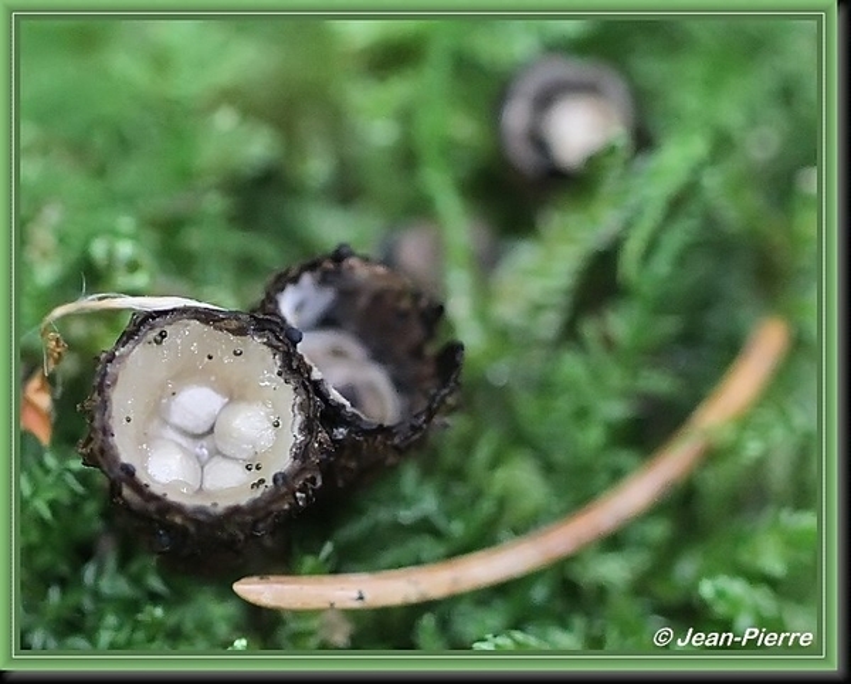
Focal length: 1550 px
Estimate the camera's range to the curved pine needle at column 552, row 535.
Roughly 4.2 cm.

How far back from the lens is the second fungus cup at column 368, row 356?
I'd say 4.0 cm.

